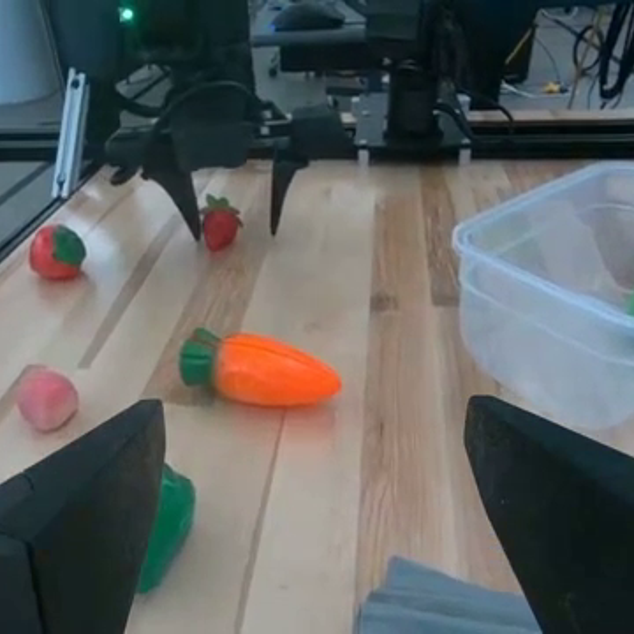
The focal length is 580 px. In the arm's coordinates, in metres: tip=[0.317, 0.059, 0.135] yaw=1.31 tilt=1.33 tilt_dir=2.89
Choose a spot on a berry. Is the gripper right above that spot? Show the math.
Berry: at (219, 222)
Where the gripper would land: below the image
Offset right in the image ≈ -0.052 m
Offset up in the image ≈ 0.362 m
Image right, in the arm's axes = (cos(yaw), sin(yaw)) = (cos(1.31), sin(1.31)) = (0.258, 0.966)
Image up, in the arm's axes = (-sin(yaw), cos(yaw)) = (-0.966, 0.258)
Move = offset right × image right + offset up × image up = -0.052 × (0.258, 0.966) + 0.362 × (-0.966, 0.258) = (-0.363, 0.043) m
New position = tip + move = (0.317, 0.059) + (-0.363, 0.043) = (-0.046, 0.102) m
Length of the move = √((-0.363)² + 0.043²) = 0.366 m
Lined up (within 0.02 m)? 0.366 ≥ 0.02, so no
